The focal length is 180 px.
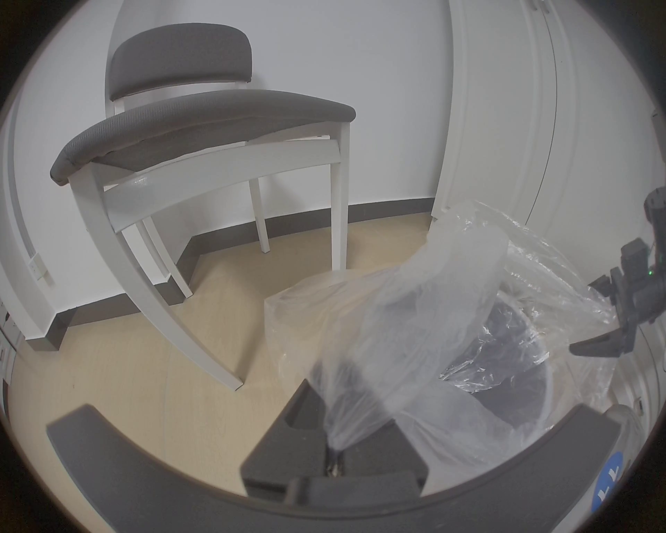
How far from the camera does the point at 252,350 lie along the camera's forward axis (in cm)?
37.5

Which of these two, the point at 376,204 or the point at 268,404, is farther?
the point at 376,204

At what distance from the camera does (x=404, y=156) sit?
758mm

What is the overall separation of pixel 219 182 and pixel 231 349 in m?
0.379

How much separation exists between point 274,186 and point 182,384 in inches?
27.48

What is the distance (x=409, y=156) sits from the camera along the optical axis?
0.767 metres

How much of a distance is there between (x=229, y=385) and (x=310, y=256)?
0.481m

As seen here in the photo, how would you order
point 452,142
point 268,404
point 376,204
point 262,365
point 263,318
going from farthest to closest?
point 376,204 > point 452,142 > point 263,318 > point 262,365 > point 268,404

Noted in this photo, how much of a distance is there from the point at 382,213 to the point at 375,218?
0.046m

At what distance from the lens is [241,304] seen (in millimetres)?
482

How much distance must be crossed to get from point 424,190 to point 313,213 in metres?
0.664

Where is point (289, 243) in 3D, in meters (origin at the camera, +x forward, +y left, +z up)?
(0.735, 0.180, 0.099)

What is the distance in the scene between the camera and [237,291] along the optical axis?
20.50 inches

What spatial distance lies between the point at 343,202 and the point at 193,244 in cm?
66.6

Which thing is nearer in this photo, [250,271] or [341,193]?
[341,193]

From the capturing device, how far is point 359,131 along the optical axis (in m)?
0.629

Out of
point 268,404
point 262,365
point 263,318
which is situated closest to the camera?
point 268,404

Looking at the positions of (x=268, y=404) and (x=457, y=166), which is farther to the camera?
(x=457, y=166)

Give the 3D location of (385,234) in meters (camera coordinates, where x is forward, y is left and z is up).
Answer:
(0.794, -0.243, 0.151)

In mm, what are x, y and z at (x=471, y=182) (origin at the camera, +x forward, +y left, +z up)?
(520, -512, 314)

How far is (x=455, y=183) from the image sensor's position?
1.914 feet

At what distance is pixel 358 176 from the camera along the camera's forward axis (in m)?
0.751

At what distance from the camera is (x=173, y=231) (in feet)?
1.583
